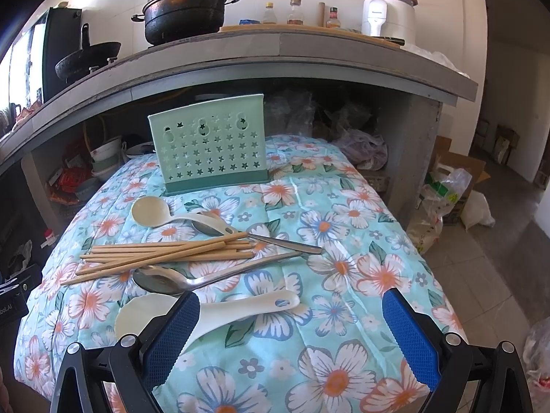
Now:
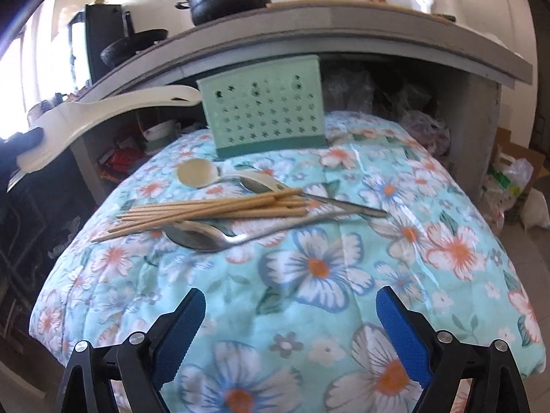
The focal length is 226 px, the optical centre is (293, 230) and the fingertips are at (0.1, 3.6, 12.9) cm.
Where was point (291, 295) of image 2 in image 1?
[249, 331]
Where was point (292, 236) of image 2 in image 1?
[244, 280]
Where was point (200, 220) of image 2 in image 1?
[161, 263]
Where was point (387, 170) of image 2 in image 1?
[323, 203]
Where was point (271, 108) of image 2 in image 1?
[217, 145]
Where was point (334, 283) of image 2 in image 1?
[281, 317]
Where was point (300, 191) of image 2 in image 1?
[246, 234]
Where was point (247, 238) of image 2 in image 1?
[206, 281]
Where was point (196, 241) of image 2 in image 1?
[162, 285]
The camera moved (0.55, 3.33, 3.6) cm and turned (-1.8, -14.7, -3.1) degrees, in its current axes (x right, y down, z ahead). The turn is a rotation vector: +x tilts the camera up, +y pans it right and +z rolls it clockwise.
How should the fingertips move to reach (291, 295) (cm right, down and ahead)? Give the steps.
Match in image 1: (249, 331)
Lens distortion: too large to triangulate
Depth by eye ≈ 13.9 cm
Right of the camera = (x - centre x) · depth / focal length = (291 - 293) · 13.9 / 226 = -0.1 cm
Down from the camera = (y - centre y) · depth / focal length = (295 - 230) · 13.9 / 226 = 4.0 cm
Offset = (right, down, depth) - fingertips = (-0.1, 4.0, 13.9) - (0.1, 3.6, 12.9) = (-0.2, 0.4, 1.0) cm
Between the fingers? maybe
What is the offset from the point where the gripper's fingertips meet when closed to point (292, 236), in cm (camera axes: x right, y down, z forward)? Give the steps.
Match in image 1: (244, 280)
Lens distortion: small
Without the rotation = (244, 280) rotated by (1.8, 14.7, 3.1) degrees = (300, 270)
Parallax in y = 270 - 236 = 34 px
Pixels from centre = 270 - 230 = 40 px
Depth = (focal length · move down - pixels from centre · move ahead) / parallax = (226 · 3.33 - 40 · 3.6) / 34 = (752.58 - 144) / 34 = 608.58 / 34 = 17.9 cm
Right of the camera = (x - centre x) · depth / focal length = (292 - 293) · 17.9 / 226 = -0.1 cm
Down from the camera = (y - centre y) · depth / focal length = (236 - 230) · 17.9 / 226 = 0.5 cm
Offset = (right, down, depth) - fingertips = (-0.1, 0.5, 17.9) - (0.1, 3.6, 12.9) = (-0.2, -3.1, 5.0) cm
Between the fingers? no
